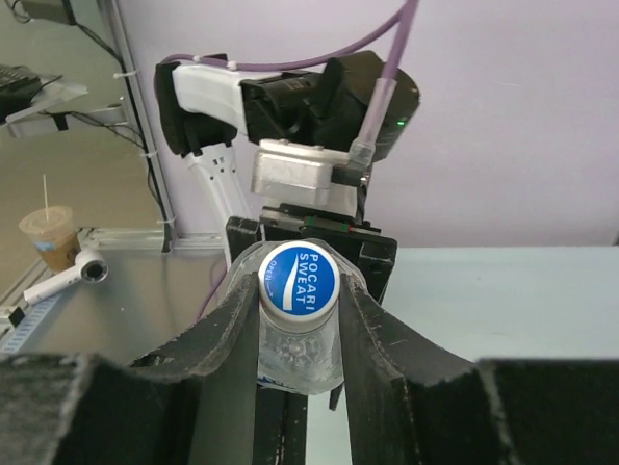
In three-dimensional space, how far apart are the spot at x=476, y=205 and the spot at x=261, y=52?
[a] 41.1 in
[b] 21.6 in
b
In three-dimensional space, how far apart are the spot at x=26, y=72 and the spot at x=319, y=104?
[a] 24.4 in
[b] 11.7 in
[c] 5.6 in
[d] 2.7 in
a
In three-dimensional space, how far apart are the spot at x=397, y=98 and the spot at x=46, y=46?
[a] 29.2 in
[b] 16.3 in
a
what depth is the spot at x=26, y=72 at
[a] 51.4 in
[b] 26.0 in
b
